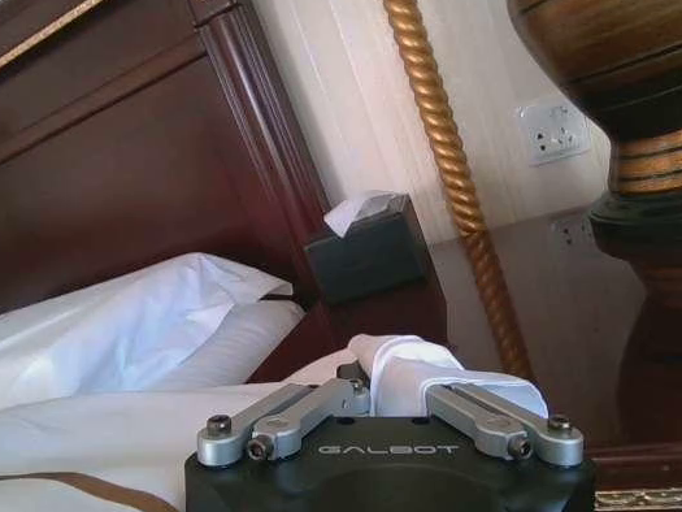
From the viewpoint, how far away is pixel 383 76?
2.601 feet

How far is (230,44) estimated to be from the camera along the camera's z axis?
733 mm

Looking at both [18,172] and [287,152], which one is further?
[18,172]

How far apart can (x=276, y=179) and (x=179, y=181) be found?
182 millimetres

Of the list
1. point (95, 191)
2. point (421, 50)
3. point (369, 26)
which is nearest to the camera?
point (421, 50)

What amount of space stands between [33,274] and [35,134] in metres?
0.30

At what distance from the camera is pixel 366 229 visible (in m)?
0.64

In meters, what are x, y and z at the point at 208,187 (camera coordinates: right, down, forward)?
(-0.223, -0.115, 0.858)

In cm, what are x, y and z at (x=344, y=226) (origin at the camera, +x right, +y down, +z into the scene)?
(0.5, -3.7, 65.0)

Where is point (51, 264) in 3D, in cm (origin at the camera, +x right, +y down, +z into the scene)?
(-57.6, 1.7, 101.1)

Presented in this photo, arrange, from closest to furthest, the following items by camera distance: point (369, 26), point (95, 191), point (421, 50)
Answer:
point (421, 50) → point (369, 26) → point (95, 191)

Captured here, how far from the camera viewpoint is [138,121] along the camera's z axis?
2.763 feet

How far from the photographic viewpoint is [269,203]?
2.706ft

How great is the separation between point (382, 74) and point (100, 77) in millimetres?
462

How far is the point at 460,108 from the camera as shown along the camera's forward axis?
77.4cm

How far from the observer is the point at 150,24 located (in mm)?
777

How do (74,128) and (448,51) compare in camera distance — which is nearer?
(448,51)

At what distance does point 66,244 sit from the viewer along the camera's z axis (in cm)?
98.2

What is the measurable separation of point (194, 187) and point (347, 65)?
0.32 metres

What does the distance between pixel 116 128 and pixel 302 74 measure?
328 mm

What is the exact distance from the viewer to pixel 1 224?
101.2 centimetres

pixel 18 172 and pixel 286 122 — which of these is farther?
pixel 18 172

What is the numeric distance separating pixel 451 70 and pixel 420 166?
0.15 metres
